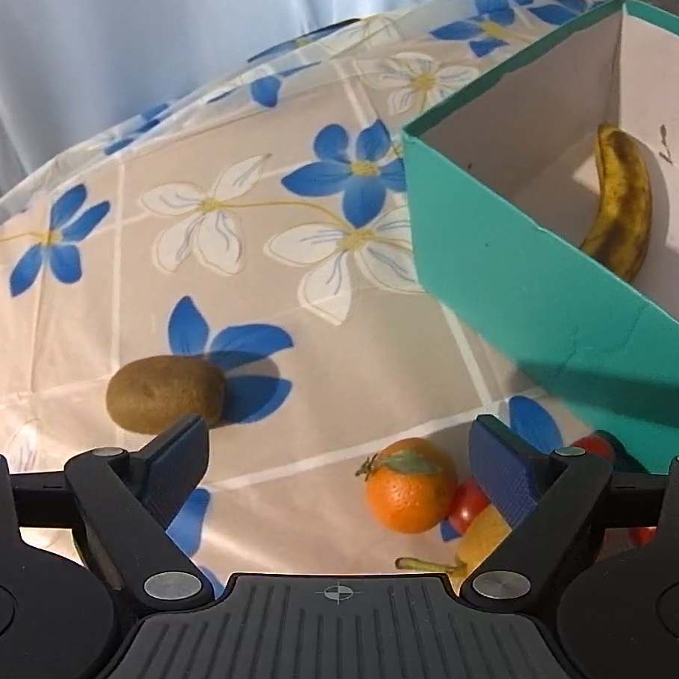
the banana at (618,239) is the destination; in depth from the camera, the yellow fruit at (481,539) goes farther
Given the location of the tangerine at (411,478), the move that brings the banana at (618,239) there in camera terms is 12.2 cm to the left, 10.4 cm down and 5.7 cm back.
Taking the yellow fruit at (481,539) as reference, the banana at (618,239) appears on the right side in the photo.
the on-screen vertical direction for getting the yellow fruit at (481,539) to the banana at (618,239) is up
